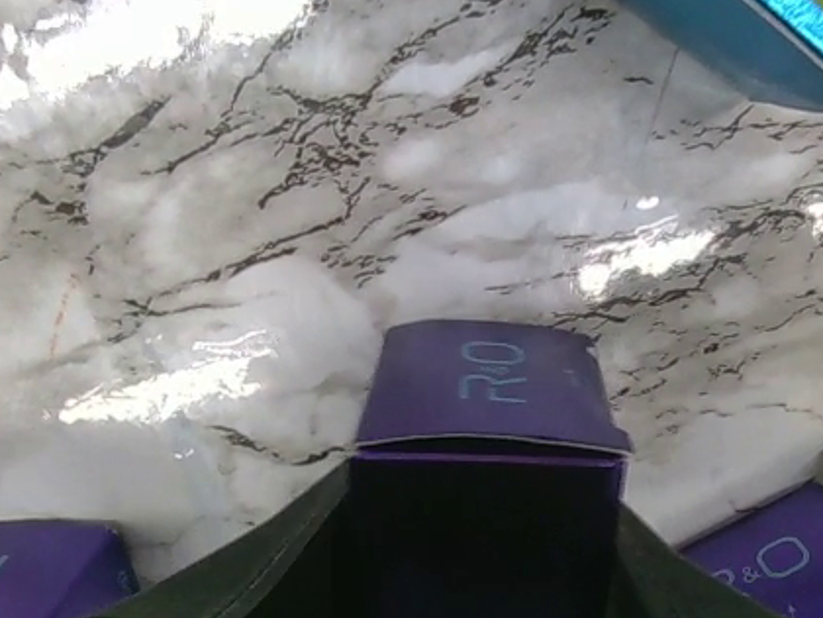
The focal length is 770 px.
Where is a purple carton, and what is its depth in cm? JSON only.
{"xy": [488, 467], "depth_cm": 10.5}
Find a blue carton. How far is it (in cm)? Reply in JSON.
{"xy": [810, 20], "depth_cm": 9.1}
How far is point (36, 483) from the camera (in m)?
0.151
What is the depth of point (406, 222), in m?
0.137
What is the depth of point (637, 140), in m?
0.135
